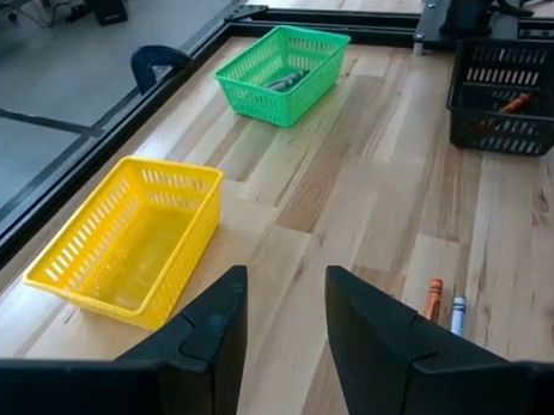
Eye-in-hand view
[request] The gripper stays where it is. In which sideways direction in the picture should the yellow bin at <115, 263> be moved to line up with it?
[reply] right
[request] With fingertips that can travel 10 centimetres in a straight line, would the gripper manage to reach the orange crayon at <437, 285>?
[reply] nope
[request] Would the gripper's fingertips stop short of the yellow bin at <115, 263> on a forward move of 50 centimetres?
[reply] nope
